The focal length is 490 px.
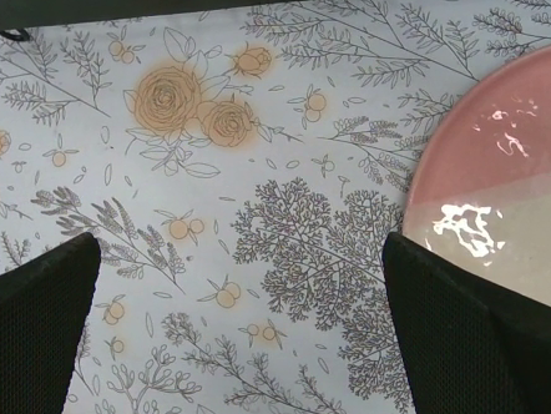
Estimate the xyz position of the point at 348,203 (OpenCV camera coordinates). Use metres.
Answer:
(0.039, -0.002, 0.269)

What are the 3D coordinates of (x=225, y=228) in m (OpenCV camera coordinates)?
(-0.029, 0.012, 0.277)

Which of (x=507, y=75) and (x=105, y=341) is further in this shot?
(x=105, y=341)

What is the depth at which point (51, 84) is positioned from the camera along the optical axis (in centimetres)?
29.6

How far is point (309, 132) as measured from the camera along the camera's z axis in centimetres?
27.4

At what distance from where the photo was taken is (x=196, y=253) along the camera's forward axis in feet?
0.912

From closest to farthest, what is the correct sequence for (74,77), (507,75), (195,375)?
(507,75), (195,375), (74,77)

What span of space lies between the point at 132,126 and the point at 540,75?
224mm

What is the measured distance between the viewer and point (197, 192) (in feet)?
0.919

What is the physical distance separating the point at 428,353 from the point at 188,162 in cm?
19.6

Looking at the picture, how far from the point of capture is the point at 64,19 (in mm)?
267

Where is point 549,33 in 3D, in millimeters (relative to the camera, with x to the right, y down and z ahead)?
(144, -92, 261)

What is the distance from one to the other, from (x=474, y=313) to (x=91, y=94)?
0.870 feet

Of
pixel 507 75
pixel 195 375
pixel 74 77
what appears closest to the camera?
pixel 507 75

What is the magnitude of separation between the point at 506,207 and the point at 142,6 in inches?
8.52

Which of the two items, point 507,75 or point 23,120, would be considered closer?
point 507,75

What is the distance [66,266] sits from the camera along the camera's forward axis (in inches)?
4.69

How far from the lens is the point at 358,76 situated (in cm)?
27.2

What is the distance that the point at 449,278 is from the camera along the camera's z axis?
4.19 inches

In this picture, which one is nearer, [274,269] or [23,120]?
[274,269]

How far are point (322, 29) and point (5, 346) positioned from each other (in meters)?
0.239

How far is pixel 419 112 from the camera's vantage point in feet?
0.876

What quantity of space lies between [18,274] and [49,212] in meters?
0.206
